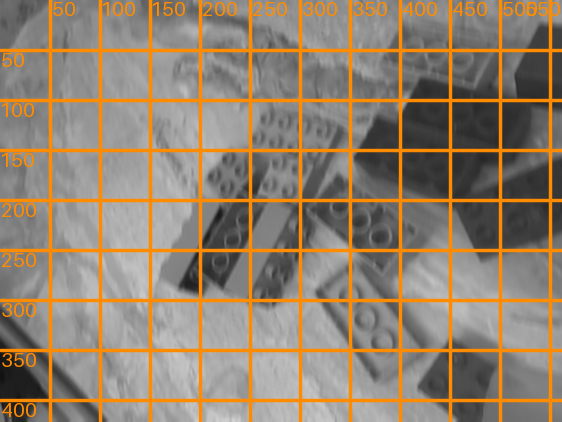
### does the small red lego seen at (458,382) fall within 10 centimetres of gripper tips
no

